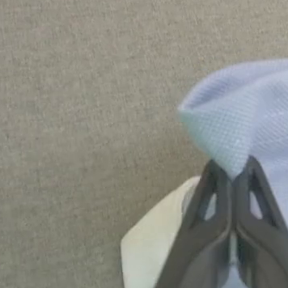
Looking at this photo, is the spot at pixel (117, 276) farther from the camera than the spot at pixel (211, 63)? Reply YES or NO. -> NO.
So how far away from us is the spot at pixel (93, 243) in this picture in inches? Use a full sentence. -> The distance between the camera and the spot at pixel (93, 243) comes out to 8.6 inches.
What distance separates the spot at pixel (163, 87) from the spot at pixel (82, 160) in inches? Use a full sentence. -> The spot at pixel (163, 87) and the spot at pixel (82, 160) are 2.6 inches apart.
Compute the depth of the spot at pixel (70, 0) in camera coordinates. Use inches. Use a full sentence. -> The spot at pixel (70, 0) is at a depth of 10.3 inches.
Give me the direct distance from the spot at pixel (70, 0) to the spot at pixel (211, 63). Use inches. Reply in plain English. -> Straight-line distance, the spot at pixel (70, 0) to the spot at pixel (211, 63): 3.8 inches.
